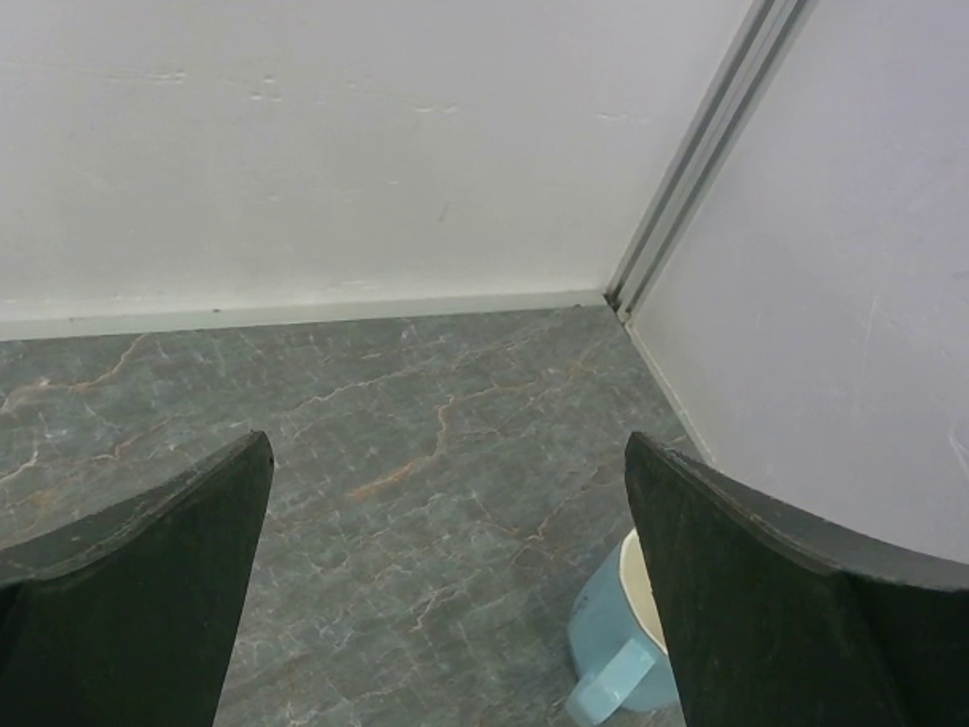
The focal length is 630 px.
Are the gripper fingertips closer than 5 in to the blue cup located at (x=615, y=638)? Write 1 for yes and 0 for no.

0

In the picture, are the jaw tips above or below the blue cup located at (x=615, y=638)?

above

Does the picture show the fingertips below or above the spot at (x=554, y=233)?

below

